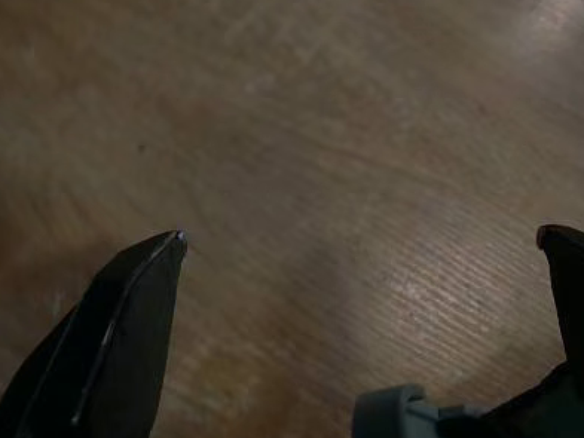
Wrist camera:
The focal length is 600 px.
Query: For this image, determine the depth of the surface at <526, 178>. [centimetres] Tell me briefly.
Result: Around 22 centimetres.
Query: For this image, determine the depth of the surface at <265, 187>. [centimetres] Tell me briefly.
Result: Around 18 centimetres.
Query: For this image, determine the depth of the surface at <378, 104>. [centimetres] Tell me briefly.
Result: Around 22 centimetres.
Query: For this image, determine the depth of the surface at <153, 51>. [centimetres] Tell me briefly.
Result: Around 19 centimetres.
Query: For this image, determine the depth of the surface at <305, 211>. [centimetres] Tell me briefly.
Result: Around 18 centimetres.
